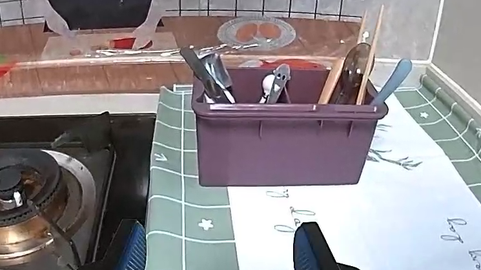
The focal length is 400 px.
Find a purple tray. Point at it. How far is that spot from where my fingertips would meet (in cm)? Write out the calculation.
Where the fingertips would meet: at (216, 228), depth ≈ 13.1 cm
Purple tray: at (299, 144), depth ≈ 39.7 cm
Forward = object depth - fingertip depth = 39.7 - 13.1 = 26.6 cm
Right of the fingertips ≈ 8.4 cm
Down from the fingertips ≈ -1.5 cm
Total distance = √(forward² + right² + down²) = √(26.6² + 8.4² + (-1.5)²) = 27.9 cm
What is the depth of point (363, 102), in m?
0.42
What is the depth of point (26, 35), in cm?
56.1
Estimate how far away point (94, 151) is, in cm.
45.0
